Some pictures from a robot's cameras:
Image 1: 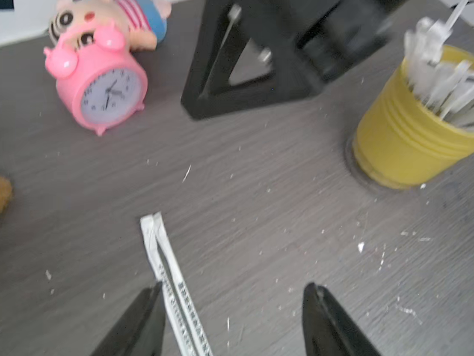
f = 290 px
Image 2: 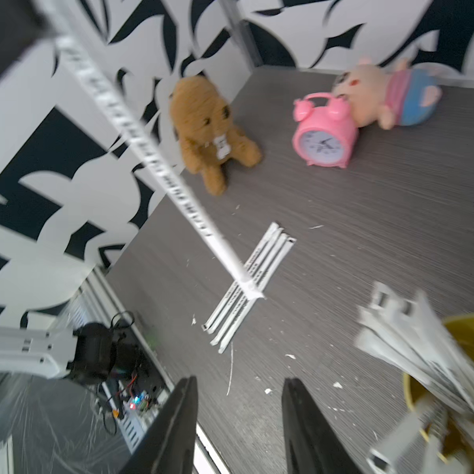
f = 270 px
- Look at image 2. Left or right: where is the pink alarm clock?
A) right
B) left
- A
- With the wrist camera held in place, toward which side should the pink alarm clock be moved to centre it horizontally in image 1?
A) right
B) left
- A
